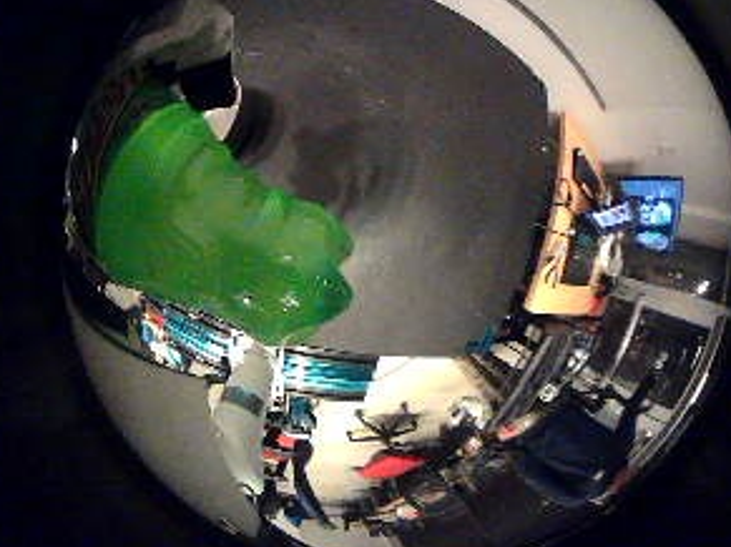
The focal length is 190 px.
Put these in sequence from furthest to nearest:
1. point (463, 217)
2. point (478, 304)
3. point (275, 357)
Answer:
point (275, 357) > point (478, 304) > point (463, 217)

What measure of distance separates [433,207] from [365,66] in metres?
0.310

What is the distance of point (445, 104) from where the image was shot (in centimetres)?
25.7

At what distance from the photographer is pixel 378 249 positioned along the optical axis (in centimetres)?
31.8

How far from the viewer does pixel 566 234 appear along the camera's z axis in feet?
1.271

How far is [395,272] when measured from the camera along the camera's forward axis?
33.3cm

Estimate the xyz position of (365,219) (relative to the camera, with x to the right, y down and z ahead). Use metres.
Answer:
(-0.001, -0.087, 0.303)

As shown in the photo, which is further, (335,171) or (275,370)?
(275,370)

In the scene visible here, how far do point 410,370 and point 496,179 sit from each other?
1.606 metres

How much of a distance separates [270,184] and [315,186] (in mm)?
75

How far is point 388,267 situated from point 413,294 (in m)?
0.074

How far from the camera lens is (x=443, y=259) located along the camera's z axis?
340 mm

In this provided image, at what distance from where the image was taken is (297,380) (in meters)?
0.476

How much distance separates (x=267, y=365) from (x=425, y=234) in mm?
475

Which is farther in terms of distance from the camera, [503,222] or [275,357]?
[275,357]

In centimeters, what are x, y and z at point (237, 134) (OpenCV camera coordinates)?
(-21.7, -20.3, 22.1)

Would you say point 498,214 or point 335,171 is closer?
point 335,171

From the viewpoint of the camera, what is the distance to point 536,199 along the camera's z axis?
1.110 ft

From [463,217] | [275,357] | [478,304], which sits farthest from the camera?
[275,357]

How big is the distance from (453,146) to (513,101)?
28.9cm

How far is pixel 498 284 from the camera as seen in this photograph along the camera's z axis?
14.91 inches

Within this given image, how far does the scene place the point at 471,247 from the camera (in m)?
0.342

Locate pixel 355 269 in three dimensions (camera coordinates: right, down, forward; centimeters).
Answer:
(-1.7, -0.6, 32.2)
